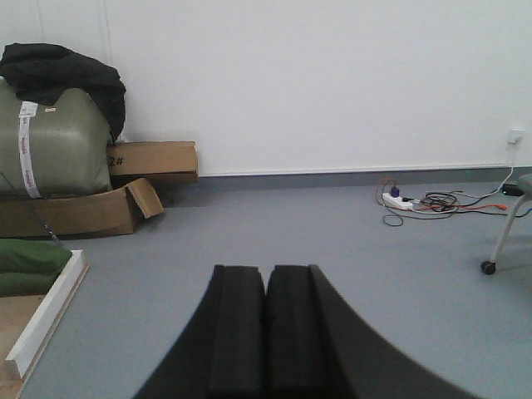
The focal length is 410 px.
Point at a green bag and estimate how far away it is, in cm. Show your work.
Position in the image: (32, 265)
Edge pixels: (36, 242), (36, 294)
Apparent span = 294 - 242 = 52 px
Actual span ≈ 19.9 cm
Depth = focal length × actual span / apparent span = 410 × 19.9 / 52 = 156.9 cm
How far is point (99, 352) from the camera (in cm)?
132.3
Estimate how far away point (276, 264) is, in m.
1.744
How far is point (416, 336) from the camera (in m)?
1.395
